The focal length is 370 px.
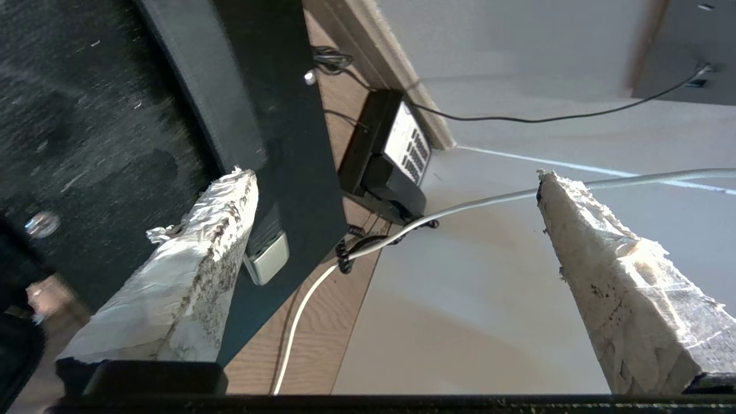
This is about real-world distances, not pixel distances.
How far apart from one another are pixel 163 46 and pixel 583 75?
1.214ft

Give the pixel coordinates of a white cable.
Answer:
(294, 323)

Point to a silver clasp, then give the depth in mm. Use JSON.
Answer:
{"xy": [267, 259], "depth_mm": 219}

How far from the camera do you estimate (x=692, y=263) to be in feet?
1.623

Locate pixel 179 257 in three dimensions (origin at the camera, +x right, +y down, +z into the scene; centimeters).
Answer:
(-4.3, 1.1, 8.3)

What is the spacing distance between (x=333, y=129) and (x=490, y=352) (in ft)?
1.341

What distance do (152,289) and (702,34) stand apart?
372 mm

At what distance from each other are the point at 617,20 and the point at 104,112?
34.5 cm

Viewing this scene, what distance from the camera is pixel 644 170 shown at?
51.8 cm

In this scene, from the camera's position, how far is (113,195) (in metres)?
0.147

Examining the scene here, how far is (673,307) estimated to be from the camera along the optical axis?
0.072 meters

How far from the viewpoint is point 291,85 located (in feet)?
0.699

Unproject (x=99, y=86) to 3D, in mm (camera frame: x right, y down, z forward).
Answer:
(-98, -45, 133)

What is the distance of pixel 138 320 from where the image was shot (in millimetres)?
69

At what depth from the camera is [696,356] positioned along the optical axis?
63 millimetres

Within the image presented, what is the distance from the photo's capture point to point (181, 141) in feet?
0.539

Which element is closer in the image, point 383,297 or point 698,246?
point 698,246

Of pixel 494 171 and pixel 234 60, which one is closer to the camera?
pixel 234 60

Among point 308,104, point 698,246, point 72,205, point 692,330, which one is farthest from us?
point 698,246
